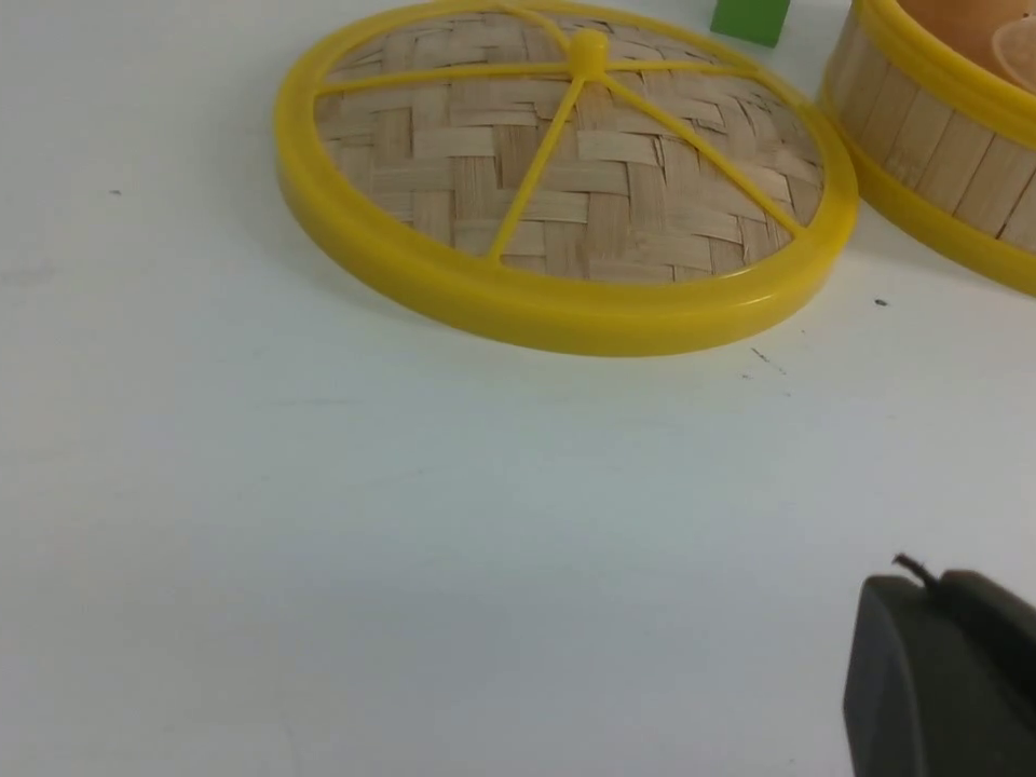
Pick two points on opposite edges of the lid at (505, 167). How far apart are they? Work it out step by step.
Actual span ≈ 20.7 cm
Edges: (279, 131), (852, 223)
Apparent span = √((852 - 279)² + (223 - 131)²) = 580 px
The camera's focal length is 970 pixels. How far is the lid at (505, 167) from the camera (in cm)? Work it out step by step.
Distance = focal length · actual span / apparent span = 970 · 20.7 / 580 = 34.6 cm
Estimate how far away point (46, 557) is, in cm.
22.8
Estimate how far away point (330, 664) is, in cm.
22.0
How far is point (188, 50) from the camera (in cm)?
40.9
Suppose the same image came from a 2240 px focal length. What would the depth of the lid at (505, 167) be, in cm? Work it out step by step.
Distance = focal length · actual span / apparent span = 2240 · 20.7 / 580 = 79.9 cm
